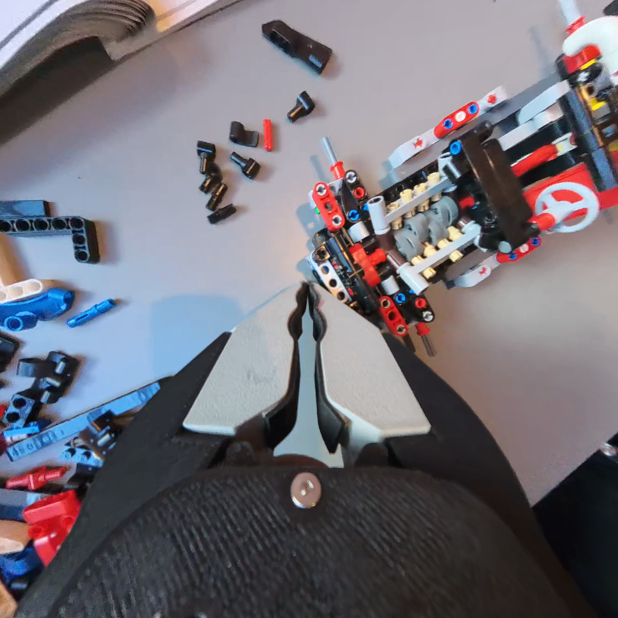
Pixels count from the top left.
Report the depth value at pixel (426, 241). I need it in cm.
13.3 cm from the camera.

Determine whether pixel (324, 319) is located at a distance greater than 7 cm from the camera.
yep

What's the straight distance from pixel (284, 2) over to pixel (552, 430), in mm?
Just about 317 mm.

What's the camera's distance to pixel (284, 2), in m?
Around 0.140 m.

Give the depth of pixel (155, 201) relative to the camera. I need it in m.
Looks like 0.141 m.

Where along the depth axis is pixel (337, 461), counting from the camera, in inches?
I'd estimate 6.6 in.

